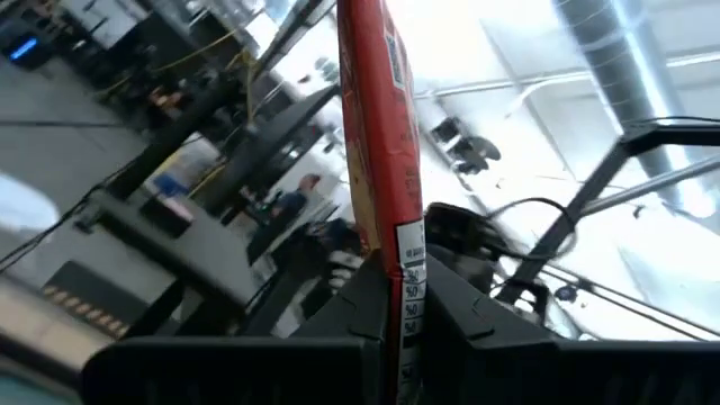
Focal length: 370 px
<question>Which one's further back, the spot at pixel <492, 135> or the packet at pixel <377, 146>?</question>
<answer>the spot at pixel <492, 135></answer>
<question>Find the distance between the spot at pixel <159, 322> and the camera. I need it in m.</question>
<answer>1.30 metres</answer>
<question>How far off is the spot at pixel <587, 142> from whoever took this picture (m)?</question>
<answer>2.60 metres</answer>
